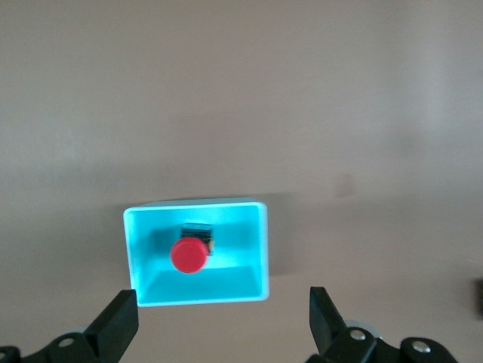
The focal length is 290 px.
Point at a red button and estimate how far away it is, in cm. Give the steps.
Pixel: (189, 253)
Edge pixels: (172, 246), (204, 262)
Apparent size = sqrt((204 - 172)^2 + (262 - 246)^2) = 36 px
Real size ≈ 3.9 cm
Distance = focal length * real size / apparent size = 290 * 3.9 / 36 = 31.4 cm
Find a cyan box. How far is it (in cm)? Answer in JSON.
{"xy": [234, 276], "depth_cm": 37.3}
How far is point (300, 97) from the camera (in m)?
0.367
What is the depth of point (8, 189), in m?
0.374
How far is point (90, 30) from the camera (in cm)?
34.8
